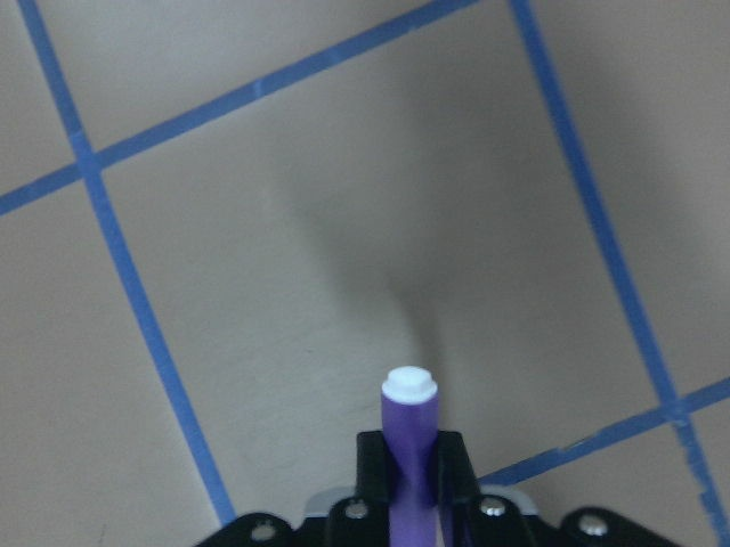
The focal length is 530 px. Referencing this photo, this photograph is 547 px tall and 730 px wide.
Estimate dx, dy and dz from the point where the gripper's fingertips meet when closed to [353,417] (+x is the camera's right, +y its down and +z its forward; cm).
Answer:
(-2.0, 1.8, 12.2)

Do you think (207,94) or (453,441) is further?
(207,94)

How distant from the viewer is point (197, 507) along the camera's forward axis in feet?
0.940

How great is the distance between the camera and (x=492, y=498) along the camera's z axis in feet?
0.376

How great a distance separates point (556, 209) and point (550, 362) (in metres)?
0.081

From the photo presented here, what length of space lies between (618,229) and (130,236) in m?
0.259

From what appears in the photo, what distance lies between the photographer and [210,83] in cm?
28.2

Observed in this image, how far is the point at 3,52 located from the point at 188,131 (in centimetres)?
11.1

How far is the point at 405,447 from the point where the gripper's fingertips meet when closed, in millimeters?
18

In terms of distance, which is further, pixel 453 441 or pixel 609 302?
pixel 609 302

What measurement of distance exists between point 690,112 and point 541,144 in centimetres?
7.8

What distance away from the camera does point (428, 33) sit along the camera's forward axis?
27.6 cm

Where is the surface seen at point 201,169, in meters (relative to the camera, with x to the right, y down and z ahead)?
(-0.089, -0.057, 0.283)

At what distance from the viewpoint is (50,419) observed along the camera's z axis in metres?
0.290

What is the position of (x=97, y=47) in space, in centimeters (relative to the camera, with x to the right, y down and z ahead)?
(-14.6, -12.3, 28.4)

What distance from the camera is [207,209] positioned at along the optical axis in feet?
0.931

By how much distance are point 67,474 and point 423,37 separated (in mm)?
304

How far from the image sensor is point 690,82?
0.272m

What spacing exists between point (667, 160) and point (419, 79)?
135mm

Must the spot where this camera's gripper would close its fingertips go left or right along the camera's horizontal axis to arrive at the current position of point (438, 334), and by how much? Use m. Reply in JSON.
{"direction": "right", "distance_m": 0.025}

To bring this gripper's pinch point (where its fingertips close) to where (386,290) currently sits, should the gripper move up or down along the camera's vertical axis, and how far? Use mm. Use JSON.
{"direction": "up", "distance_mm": 50}

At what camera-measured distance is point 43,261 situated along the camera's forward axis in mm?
288

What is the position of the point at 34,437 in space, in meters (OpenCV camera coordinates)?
(-0.183, 0.089, 0.290)

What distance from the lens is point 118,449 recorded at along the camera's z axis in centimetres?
28.8

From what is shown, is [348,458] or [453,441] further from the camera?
[348,458]
